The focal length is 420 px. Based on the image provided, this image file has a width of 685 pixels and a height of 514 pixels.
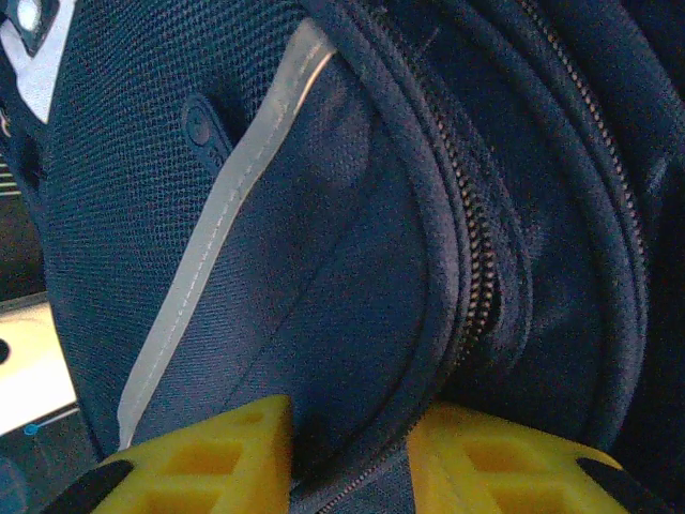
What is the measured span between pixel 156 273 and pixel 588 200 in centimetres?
12.5

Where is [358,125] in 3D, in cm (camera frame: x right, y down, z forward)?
(0.3, -2.6, 8.0)

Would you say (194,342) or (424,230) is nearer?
(424,230)

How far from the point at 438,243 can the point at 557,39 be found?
40 mm

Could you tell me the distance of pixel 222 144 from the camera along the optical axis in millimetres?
104

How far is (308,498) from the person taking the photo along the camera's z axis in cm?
9.0

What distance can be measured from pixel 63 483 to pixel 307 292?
32.74 inches

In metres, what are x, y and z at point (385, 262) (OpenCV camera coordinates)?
(0.008, 0.000, 0.083)

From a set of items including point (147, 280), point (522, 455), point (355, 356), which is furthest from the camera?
point (147, 280)

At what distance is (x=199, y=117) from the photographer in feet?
0.355

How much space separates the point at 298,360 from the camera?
0.342 feet

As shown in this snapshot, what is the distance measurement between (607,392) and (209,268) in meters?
0.098

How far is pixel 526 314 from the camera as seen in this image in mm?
78

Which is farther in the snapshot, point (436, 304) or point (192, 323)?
point (192, 323)

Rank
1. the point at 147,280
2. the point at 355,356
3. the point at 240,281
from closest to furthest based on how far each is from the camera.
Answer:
the point at 355,356 < the point at 240,281 < the point at 147,280

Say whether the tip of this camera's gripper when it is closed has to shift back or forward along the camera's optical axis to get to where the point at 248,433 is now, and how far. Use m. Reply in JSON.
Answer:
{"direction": "back", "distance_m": 0.021}

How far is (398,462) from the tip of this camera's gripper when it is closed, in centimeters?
2.0

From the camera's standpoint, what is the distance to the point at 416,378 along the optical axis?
8.1cm

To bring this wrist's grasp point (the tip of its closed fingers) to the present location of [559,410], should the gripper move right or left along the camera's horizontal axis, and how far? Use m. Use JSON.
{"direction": "right", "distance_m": 0.041}

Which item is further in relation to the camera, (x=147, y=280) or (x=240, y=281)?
(x=147, y=280)

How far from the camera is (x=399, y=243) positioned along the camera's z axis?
0.080 m

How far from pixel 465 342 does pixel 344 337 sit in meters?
0.027

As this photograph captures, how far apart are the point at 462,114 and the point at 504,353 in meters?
0.046

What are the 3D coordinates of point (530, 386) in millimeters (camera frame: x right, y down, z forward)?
(37, 25, 83)

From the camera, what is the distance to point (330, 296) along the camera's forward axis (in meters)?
0.094

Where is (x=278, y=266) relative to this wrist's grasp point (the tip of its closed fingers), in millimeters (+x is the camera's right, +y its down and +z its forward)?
(-17, -33, 9)

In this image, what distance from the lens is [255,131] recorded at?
9.5cm
